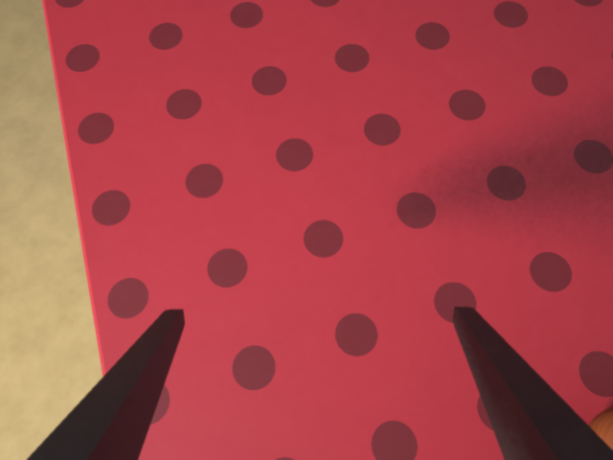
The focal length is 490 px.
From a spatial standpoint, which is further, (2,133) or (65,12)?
(2,133)

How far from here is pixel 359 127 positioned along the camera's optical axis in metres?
0.218

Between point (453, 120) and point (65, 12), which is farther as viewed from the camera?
point (65, 12)

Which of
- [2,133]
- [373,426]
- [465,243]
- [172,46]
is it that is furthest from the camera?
[2,133]

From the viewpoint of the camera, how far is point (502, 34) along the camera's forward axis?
0.765 feet

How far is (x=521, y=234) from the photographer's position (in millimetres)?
199

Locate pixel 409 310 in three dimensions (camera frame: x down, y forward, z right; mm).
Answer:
(31, 190, 40)

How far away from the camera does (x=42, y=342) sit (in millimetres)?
1127

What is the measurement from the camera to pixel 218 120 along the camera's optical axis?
0.221 m

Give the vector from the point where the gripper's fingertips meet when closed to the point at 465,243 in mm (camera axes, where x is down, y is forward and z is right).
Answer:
(-18, 63, 61)

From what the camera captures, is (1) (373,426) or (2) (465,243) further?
(2) (465,243)

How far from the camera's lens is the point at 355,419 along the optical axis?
0.177m

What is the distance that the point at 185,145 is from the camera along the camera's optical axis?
0.711ft

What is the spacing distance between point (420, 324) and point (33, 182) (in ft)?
4.347

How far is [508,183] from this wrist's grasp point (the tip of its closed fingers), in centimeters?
11.7

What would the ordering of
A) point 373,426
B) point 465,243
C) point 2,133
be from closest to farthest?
point 373,426 < point 465,243 < point 2,133

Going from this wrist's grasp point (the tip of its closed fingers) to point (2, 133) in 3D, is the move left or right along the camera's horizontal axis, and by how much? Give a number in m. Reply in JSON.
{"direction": "left", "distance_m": 0.822}

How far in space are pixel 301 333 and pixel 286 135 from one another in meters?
0.087

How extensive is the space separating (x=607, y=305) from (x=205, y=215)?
163 millimetres

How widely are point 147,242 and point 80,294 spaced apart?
1081mm

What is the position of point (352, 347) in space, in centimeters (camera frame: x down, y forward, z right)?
(4.4, 18.5, 1.8)

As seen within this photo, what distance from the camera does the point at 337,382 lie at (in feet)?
0.595

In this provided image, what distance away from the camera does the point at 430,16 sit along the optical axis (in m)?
0.238

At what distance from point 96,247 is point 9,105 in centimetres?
140.5

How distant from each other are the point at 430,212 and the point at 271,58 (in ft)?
0.341

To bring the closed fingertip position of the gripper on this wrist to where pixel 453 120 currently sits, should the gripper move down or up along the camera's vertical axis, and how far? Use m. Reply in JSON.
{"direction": "up", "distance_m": 0.072}

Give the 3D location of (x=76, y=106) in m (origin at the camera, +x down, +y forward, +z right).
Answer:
(-0.056, 0.225, -0.106)
